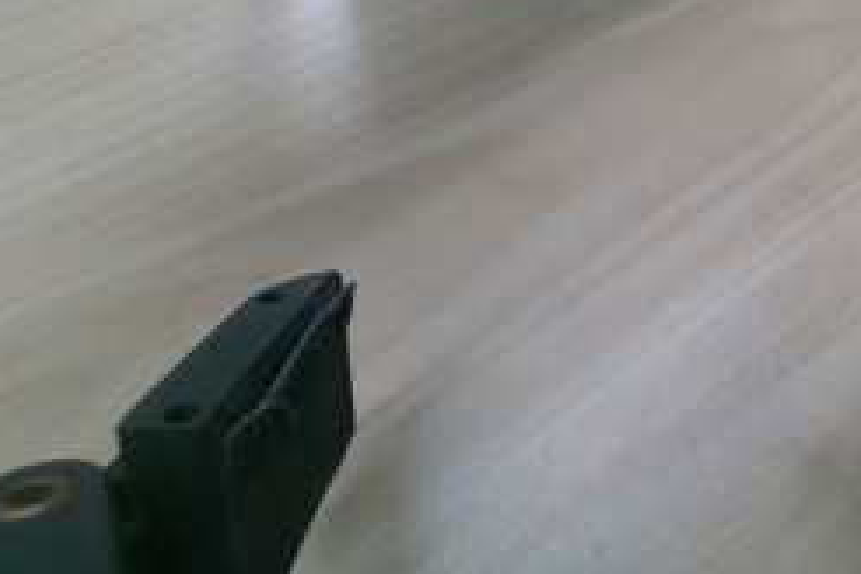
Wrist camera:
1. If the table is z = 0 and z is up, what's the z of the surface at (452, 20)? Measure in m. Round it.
0.00 m
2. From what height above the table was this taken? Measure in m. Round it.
0.11 m
